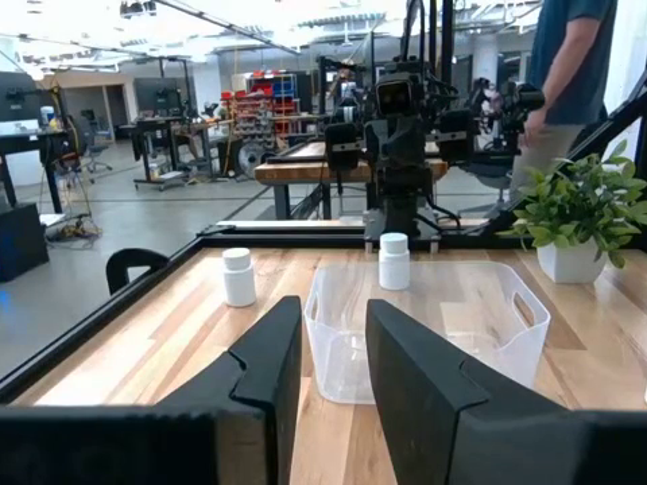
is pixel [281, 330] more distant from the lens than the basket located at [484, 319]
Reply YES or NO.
NO

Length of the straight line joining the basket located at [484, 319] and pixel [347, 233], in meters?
I get 0.382 m.

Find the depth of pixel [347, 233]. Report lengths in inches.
33.8 in, roughly.

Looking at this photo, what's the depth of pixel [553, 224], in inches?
Depth: 22.9 in.

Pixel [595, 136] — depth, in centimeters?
67.5 cm.

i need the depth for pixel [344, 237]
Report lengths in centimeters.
About 82.5 cm.

